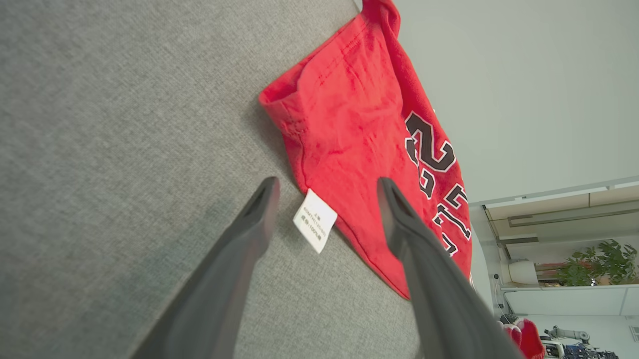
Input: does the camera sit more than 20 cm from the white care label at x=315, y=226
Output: no
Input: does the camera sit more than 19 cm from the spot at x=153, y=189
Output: no
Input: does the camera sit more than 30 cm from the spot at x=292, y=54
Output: no
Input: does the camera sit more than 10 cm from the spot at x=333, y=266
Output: yes
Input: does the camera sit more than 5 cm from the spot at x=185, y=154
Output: yes
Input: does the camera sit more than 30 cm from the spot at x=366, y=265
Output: no
